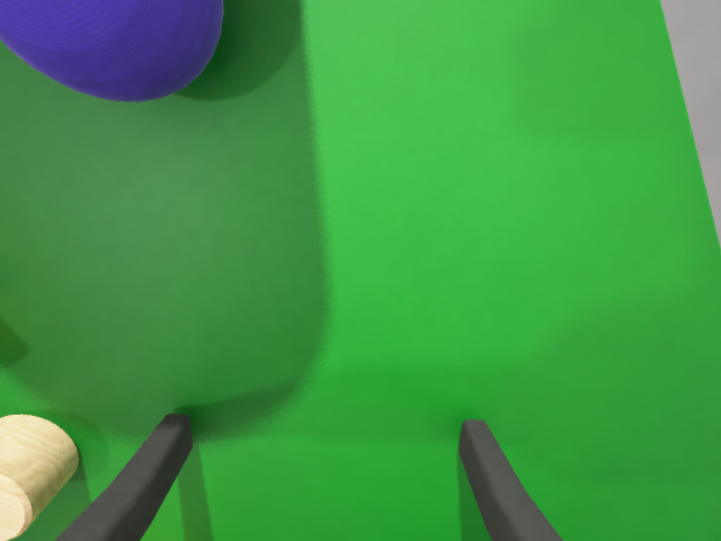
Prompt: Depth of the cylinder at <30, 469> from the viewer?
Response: 11.4 centimetres

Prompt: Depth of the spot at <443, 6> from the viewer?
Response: 9.2 centimetres

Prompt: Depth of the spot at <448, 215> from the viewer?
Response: 10.8 centimetres

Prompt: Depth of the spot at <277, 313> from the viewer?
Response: 11.7 centimetres

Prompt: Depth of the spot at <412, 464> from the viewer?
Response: 13.7 centimetres

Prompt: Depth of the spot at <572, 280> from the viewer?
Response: 11.5 centimetres

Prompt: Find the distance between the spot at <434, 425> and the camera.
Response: 13.2 centimetres

